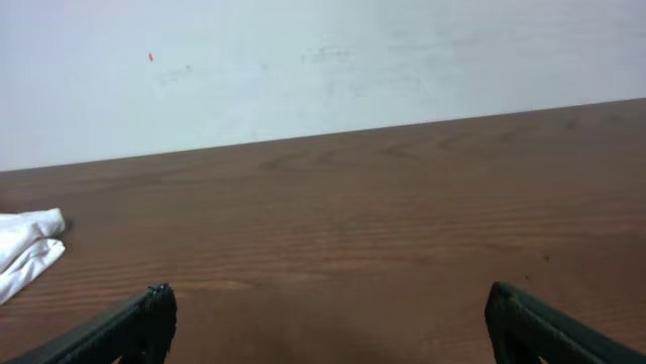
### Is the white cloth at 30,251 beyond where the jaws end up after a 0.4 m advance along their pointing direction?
no

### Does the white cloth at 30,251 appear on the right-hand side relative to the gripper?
no

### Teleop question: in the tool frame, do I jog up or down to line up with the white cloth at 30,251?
down

